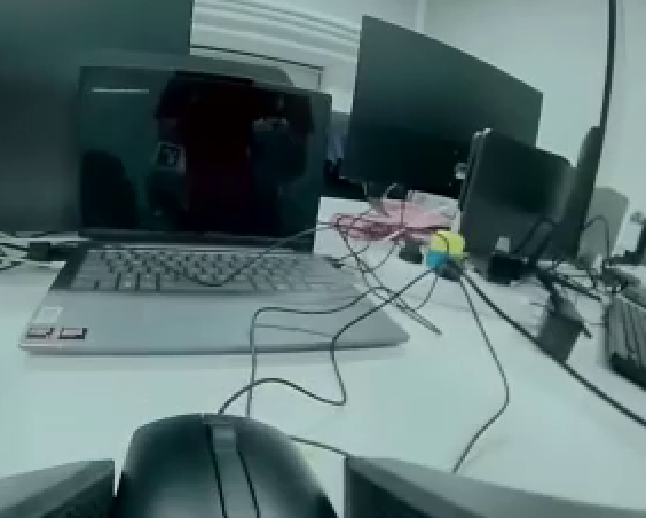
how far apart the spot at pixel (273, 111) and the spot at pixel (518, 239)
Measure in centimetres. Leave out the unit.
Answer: 61.6
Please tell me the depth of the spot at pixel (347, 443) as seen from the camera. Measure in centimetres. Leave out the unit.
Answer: 19.1
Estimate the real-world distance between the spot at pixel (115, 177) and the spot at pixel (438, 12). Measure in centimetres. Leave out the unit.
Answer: 391.5
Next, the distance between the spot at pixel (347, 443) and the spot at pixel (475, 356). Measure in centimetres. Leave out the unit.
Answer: 18.4
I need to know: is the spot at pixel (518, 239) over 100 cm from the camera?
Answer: No.
